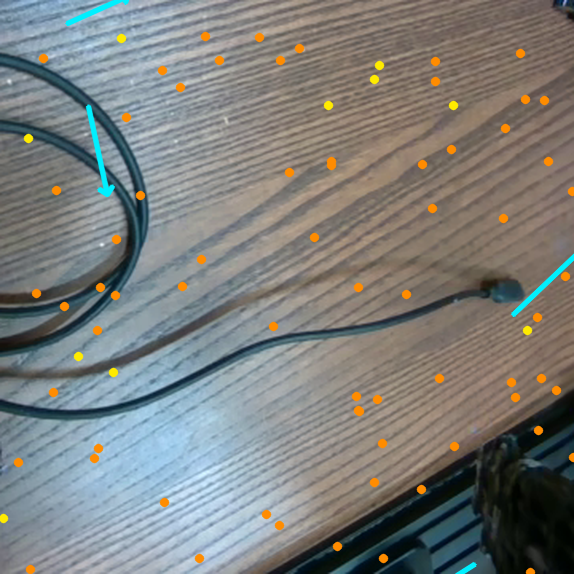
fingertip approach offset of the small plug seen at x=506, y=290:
18.0 cm
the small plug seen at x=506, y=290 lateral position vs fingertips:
Right 14.5 cm
